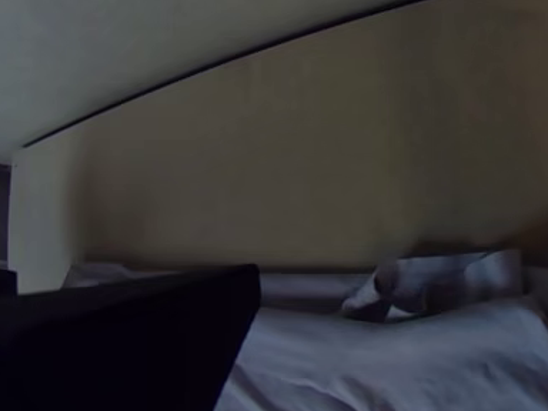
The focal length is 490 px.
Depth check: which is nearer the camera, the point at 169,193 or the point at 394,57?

Should be the point at 394,57.

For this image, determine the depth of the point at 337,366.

It's roughly 14.7 inches from the lens.

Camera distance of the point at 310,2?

About 17.7 inches.

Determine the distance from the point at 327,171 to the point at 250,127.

It's about 4.2 inches.

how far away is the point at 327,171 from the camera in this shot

The point at 327,171 sits about 17.3 inches away.

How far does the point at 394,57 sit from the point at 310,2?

Around 4.2 inches, point to point.

